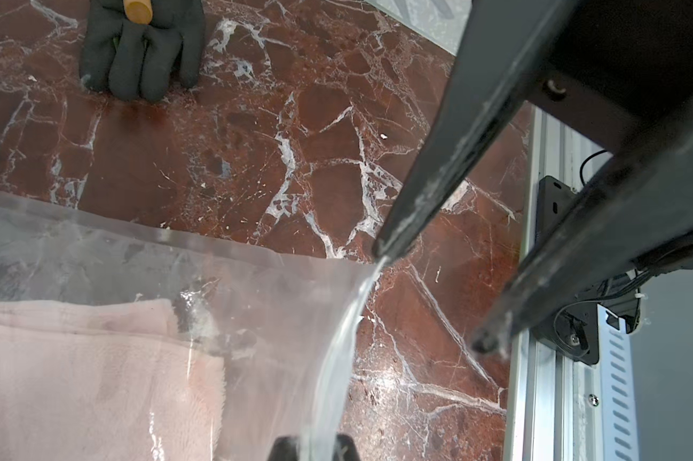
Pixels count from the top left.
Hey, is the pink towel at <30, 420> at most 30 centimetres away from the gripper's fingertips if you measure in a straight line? yep
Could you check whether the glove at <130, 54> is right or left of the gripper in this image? left
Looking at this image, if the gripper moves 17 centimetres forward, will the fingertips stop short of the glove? yep
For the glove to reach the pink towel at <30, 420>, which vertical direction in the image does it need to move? down
